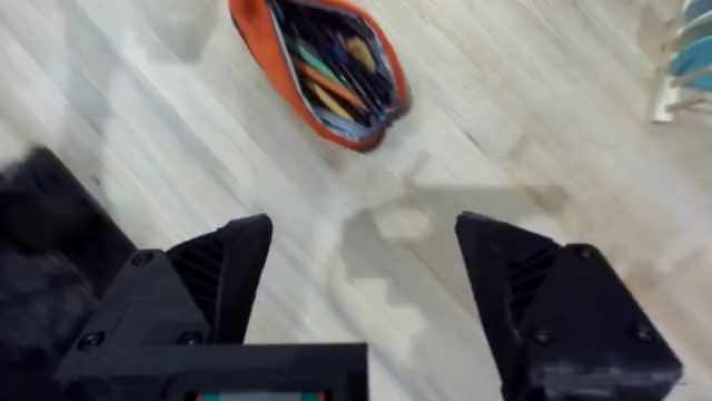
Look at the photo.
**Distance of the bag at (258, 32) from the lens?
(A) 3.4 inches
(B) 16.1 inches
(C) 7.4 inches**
B

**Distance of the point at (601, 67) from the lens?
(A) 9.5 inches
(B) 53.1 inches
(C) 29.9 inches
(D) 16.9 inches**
D

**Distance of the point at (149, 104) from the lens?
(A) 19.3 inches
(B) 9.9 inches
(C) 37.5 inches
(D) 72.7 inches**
A

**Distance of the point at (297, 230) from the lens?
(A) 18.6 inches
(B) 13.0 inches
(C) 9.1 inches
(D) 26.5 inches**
A

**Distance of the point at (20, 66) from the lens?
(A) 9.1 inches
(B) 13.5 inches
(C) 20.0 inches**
C

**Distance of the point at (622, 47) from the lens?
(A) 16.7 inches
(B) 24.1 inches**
A

